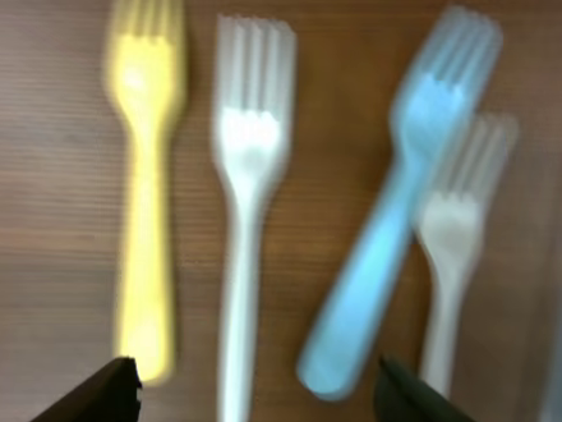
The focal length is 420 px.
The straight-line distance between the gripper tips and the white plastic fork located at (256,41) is 5 inches.
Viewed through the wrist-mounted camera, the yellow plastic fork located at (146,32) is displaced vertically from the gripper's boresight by 3 inches up.
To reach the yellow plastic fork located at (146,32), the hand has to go left.
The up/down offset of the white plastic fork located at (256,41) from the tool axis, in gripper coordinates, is 3 inches up.
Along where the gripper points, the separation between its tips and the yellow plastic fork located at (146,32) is 4 inches.
